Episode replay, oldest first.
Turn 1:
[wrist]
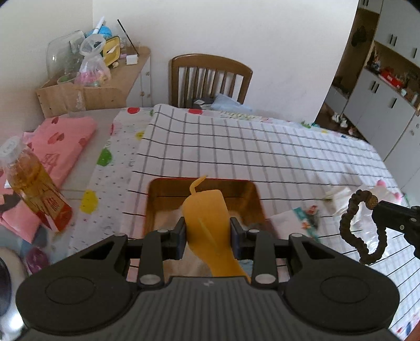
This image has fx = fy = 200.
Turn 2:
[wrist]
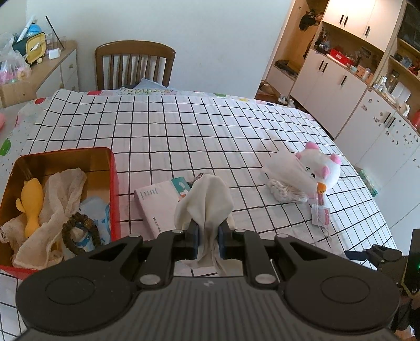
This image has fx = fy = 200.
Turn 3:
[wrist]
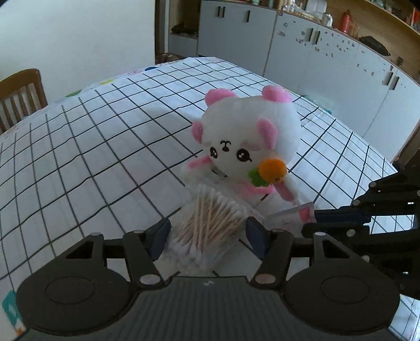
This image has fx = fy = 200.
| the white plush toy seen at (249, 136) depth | 16 cm. |
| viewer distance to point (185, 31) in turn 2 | 92 cm. |
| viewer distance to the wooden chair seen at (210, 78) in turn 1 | 106 cm. |
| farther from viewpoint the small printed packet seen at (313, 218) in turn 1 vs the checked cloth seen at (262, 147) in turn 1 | The checked cloth. |
